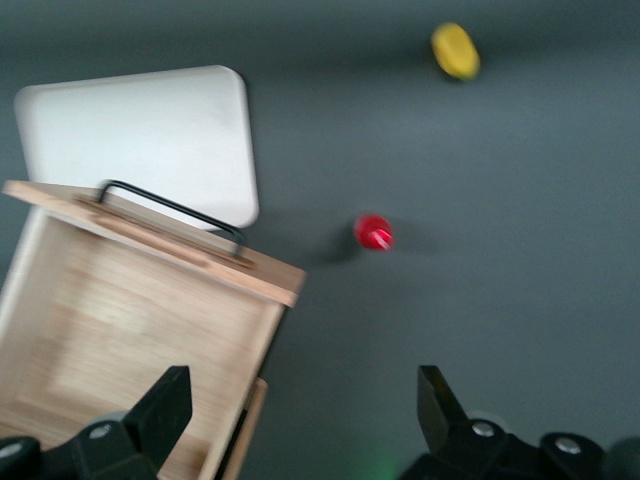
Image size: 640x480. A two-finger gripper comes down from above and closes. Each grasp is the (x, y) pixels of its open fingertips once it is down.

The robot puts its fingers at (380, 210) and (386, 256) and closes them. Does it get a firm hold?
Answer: Yes

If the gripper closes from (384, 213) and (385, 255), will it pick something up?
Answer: Yes

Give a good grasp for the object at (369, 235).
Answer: [[375, 260], [385, 212]]

